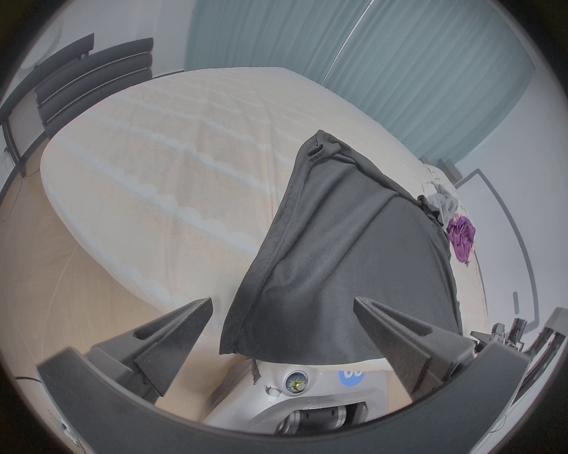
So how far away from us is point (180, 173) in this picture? 0.15 metres
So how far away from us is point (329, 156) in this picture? 0.27 metres
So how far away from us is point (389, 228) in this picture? 0.24 metres
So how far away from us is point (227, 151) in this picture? 0.19 metres
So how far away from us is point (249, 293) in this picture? 0.12 metres
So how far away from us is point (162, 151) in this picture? 0.15 metres
